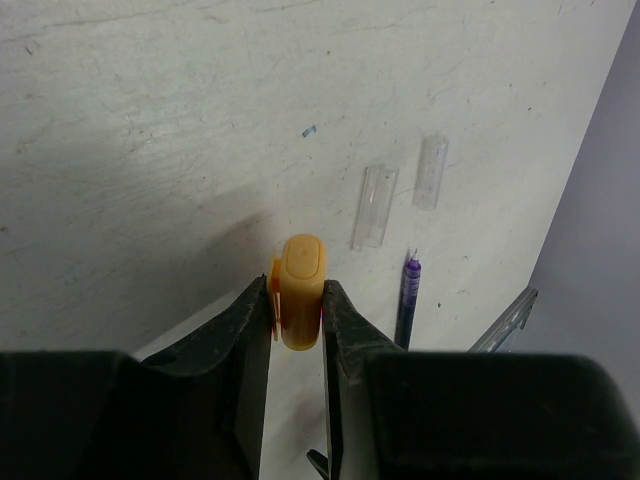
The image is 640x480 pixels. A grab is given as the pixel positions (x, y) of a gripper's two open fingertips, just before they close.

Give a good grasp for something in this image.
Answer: [[415, 240], [441, 91]]

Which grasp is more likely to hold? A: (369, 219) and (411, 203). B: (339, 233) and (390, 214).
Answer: B

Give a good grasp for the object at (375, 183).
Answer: [[358, 273], [384, 122]]

